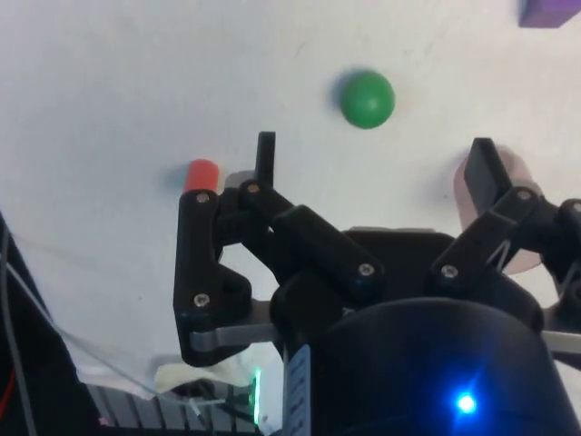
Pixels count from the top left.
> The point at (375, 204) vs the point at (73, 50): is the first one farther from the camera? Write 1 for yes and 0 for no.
1
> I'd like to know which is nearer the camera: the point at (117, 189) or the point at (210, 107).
The point at (210, 107).
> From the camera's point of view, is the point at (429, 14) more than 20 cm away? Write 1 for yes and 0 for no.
1
